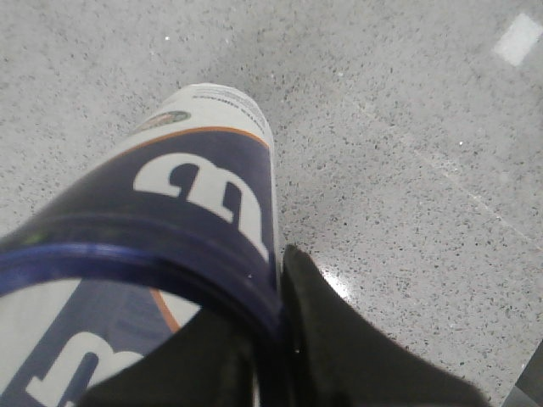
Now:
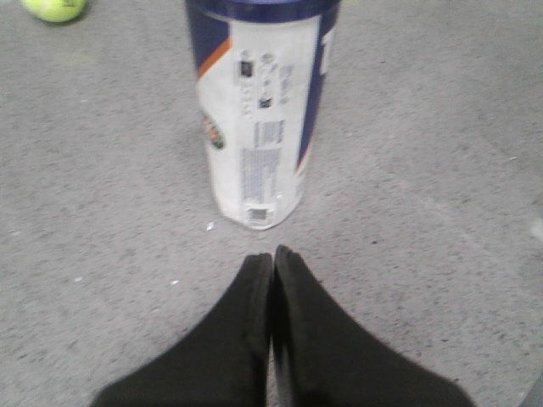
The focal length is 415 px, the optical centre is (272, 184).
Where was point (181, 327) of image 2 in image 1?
hidden
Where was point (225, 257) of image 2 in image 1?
hidden
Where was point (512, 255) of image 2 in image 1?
[524, 217]
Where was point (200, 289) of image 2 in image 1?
hidden
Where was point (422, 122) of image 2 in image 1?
[428, 46]
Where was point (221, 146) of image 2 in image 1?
moved
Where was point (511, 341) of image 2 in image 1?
[517, 315]
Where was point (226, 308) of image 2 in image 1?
on the gripper
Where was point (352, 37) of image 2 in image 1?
out of view
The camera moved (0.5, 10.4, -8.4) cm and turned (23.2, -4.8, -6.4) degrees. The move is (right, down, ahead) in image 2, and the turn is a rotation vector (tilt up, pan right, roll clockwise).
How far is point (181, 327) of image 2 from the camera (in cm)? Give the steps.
Same point in image 1: hidden, so can't triangulate
Depth by eye ≈ 29.7 cm
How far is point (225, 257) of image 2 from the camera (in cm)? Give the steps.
Same point in image 1: hidden, so can't triangulate
Depth by eye ≈ 32.6 cm
